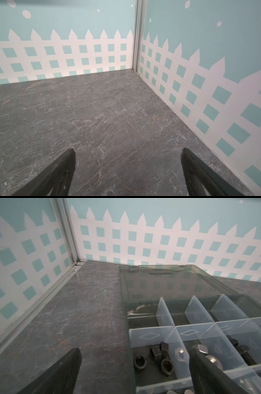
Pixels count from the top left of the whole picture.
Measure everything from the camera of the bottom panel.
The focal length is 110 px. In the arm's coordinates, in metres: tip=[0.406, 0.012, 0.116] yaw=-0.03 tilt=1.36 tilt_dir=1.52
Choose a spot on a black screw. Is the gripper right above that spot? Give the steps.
Black screw: pixel (246, 355)
Spot straight below the gripper: (127, 389)
Gap right in the picture ~ 0.205 m
Gap up in the picture ~ 0.041 m
Picture right, in the arm's axes = (cos(yaw), sin(yaw)) = (cos(-0.03), sin(-0.03)) = (1.000, -0.030)
Picture up, in the arm's axes = (-sin(yaw), cos(yaw)) = (0.030, 1.000)
Move = gap right * picture right + gap up * picture up = 0.205 * (1.000, -0.030) + 0.041 * (0.030, 1.000) = (0.206, 0.035) m
Goal = tip + move = (0.406, 0.012) + (0.206, 0.035) = (0.612, 0.047) m
Length of the move = sqrt(0.206**2 + 0.035**2) = 0.209 m
Lined up (within 0.02 m)? 0.209 >= 0.02, so no
